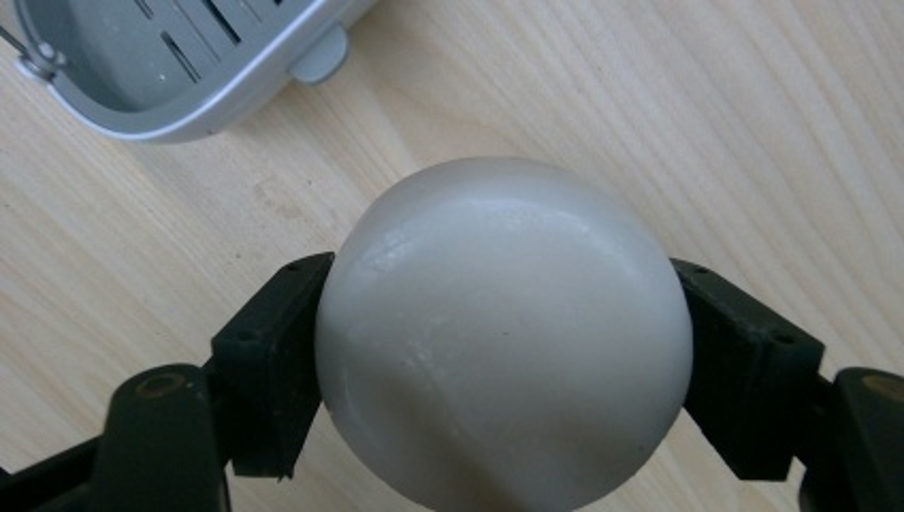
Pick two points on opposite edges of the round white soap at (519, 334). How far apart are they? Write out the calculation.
Real span ~ 5.9 cm
Edges: (318, 334), (689, 334)
Apparent span = 689 - 318 = 371 px
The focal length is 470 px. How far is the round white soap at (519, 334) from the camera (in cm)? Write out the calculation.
Depth = focal length * real span / apparent span = 470 * 5.9 / 371 = 7.5 cm
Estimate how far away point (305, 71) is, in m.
0.129
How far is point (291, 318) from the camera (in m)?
0.073
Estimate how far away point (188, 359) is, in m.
0.197
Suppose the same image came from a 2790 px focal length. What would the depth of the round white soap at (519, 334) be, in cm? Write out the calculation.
Depth = focal length * real span / apparent span = 2790 * 5.9 / 371 = 44.4 cm
